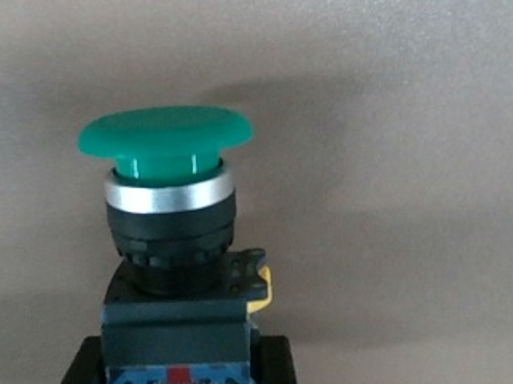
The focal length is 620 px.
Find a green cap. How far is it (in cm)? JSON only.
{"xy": [160, 145], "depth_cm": 13.3}
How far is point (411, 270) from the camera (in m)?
0.169
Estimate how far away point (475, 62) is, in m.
0.158
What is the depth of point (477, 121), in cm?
16.0
